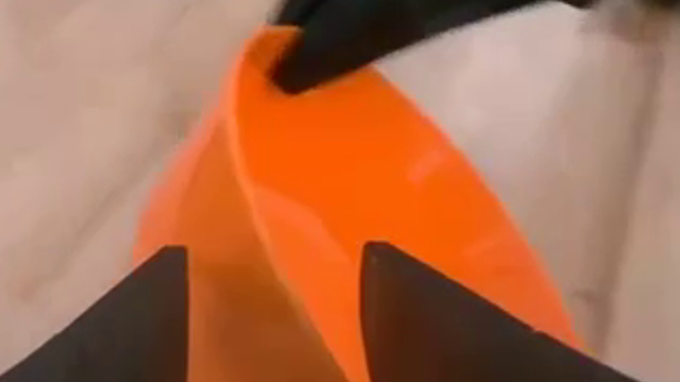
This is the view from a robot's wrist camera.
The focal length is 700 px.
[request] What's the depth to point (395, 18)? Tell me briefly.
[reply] Measured from the camera, point (395, 18) is 16.1cm away.
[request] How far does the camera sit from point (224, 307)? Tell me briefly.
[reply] The z-distance from the camera to point (224, 307) is 11.2cm.
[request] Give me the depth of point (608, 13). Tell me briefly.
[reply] Along the camera's viewing axis, point (608, 13) is 42.6cm out.
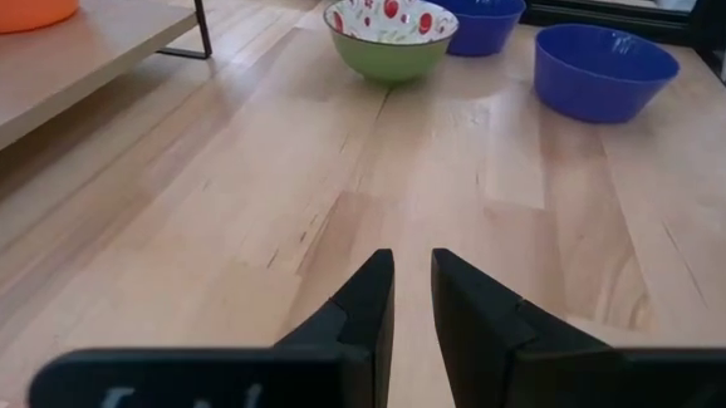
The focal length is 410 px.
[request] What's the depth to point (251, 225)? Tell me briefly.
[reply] Measured from the camera, point (251, 225) is 25.1cm away.
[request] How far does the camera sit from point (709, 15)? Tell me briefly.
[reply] The z-distance from the camera to point (709, 15) is 46.8cm.
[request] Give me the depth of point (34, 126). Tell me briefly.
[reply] Along the camera's viewing axis, point (34, 126) is 26.3cm out.
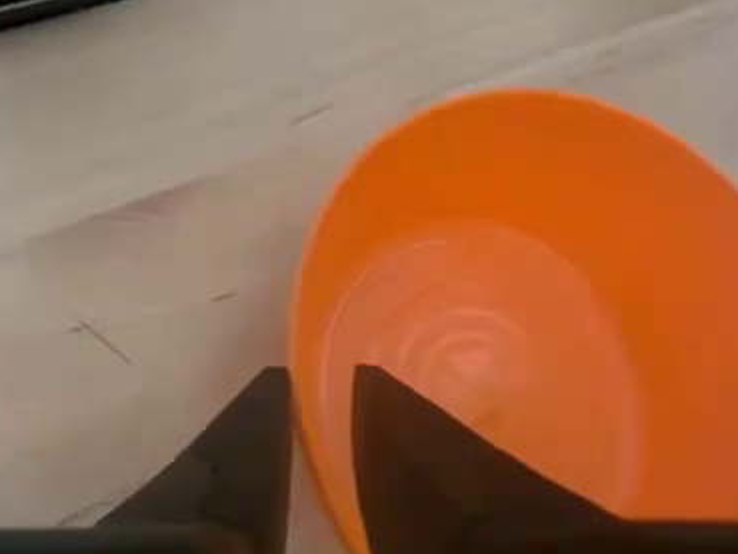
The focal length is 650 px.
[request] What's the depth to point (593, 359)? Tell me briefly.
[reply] Measured from the camera, point (593, 359) is 17.2cm away.
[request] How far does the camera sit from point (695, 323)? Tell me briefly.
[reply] The z-distance from the camera to point (695, 323) is 16.6cm.
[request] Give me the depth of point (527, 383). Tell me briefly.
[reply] Along the camera's viewing axis, point (527, 383) is 16.6cm out.
